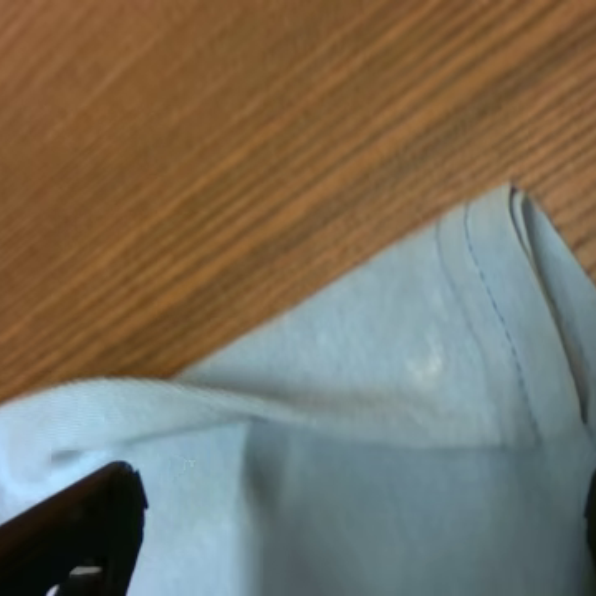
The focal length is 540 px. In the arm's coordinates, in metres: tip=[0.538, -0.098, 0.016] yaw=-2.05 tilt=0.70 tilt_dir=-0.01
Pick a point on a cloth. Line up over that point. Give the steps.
Cloth: at (366, 456)
Going straight down, the gripper lands at: (398, 476)
Gap right in the image ≈ -0.007 m
Gap up in the image ≈ 0.004 m
Image right, in the arm's axes = (cos(yaw), sin(yaw)) = (cos(-2.05), sin(-2.05)) = (-0.461, -0.887)
Image up, in the arm's axes = (-sin(yaw), cos(yaw)) = (0.887, -0.461)
Move = gap right × image right + gap up × image up = -0.007 × (-0.461, -0.887) + 0.004 × (0.887, -0.461) = (0.007, 0.004) m
New position = tip + move = (0.538, -0.098) + (0.007, 0.004) = (0.545, -0.094) m
Length of the move = √(0.007² + 0.004²) = 0.008 m
Lined up before moving (within 0.02 m)? 0.008 < 0.02, so yes
